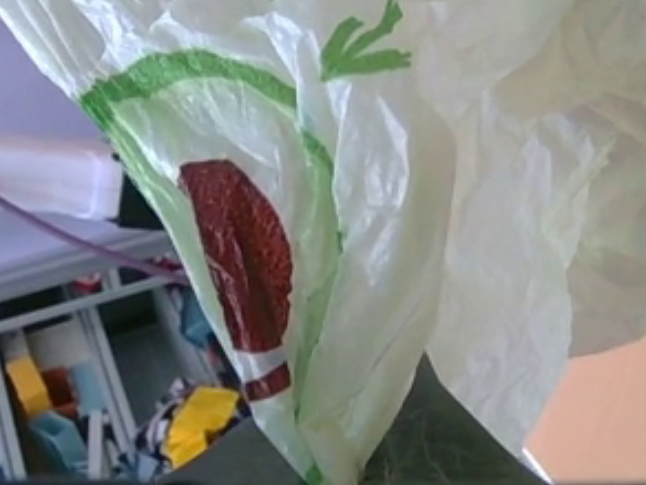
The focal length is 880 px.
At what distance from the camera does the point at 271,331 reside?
0.285 feet

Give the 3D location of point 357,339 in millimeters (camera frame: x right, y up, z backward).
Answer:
(4, -10, -89)

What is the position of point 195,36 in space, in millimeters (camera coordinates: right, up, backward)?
(-13, 21, -90)

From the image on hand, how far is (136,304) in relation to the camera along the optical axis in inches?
122.40

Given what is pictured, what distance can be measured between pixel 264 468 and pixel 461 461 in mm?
19

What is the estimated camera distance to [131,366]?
2998 mm

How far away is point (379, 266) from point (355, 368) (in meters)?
0.01

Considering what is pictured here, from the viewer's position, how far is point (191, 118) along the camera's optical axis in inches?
3.51

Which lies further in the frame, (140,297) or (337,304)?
(140,297)

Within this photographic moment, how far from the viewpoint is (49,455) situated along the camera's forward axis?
9.507 feet

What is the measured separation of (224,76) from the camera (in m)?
0.09

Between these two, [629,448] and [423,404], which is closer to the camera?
[423,404]

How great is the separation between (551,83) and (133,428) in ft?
9.27

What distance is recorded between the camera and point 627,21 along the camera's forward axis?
0.392ft

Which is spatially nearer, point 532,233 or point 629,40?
point 629,40

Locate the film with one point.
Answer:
(359, 231)

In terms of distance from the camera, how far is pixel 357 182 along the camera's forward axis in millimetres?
87

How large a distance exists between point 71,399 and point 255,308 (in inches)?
118.73
